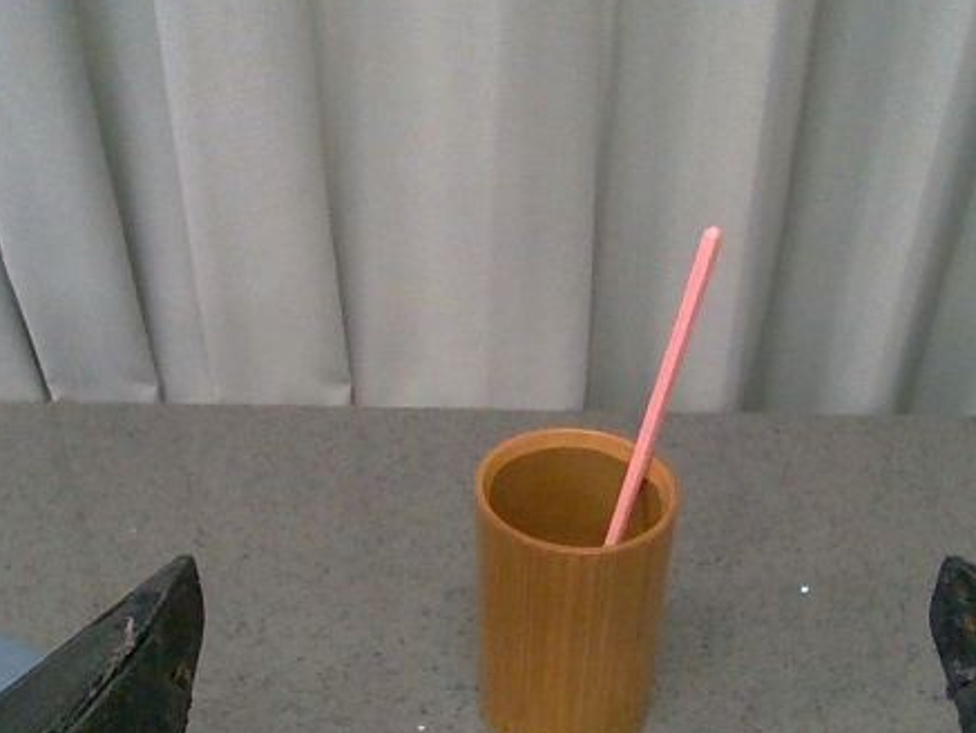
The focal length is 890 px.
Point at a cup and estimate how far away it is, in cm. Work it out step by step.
Pixel: (572, 604)
Edge pixels: (481, 596), (662, 596)
Apparent span = 662 - 481 = 181 px
True span ≈ 7.4 cm
Distance = focal length × true span / apparent span = 890 × 7.4 / 181 = 36.4 cm
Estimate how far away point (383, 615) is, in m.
0.475
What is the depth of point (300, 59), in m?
0.530
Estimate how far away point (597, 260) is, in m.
0.628
